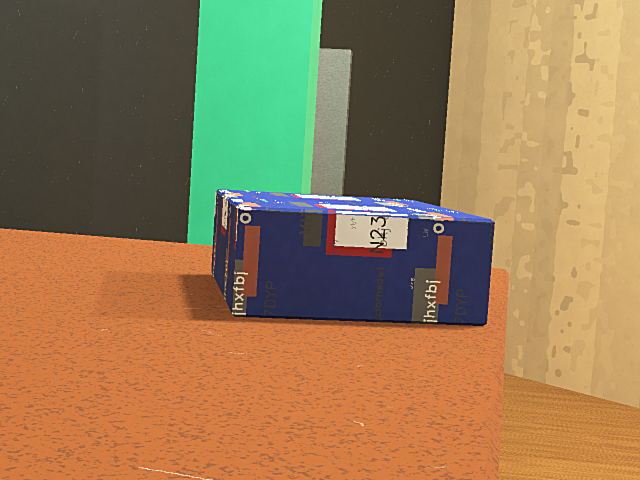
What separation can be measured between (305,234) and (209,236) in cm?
183.6

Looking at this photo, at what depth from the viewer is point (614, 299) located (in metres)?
3.583

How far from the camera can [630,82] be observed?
353.1 cm

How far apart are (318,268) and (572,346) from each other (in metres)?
3.553

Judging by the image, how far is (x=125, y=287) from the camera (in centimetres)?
32.2

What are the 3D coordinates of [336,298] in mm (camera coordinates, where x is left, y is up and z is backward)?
(-4, -15, -284)

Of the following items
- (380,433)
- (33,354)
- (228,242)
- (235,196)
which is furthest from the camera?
(235,196)

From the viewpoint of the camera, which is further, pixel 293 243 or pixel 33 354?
pixel 293 243

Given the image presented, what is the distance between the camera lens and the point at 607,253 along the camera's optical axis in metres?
3.603

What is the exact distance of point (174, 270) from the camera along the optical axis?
0.370 m

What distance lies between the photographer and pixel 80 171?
3222mm

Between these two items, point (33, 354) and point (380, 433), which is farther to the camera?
point (33, 354)

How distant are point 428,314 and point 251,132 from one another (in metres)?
1.808

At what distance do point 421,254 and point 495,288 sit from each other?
9.8 centimetres

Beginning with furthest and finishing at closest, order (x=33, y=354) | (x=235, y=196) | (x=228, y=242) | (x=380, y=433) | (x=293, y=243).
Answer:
(x=235, y=196)
(x=228, y=242)
(x=293, y=243)
(x=33, y=354)
(x=380, y=433)

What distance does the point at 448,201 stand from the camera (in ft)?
13.630

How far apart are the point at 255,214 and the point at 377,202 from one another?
71 mm

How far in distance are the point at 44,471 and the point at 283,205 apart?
15.5 cm

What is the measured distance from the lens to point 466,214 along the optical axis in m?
0.305

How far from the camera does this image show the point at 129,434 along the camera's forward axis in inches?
6.50

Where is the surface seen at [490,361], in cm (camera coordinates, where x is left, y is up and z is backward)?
(-3.8, -2.7, -24.2)

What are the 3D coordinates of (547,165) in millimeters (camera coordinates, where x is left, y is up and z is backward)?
(-783, 257, -3791)
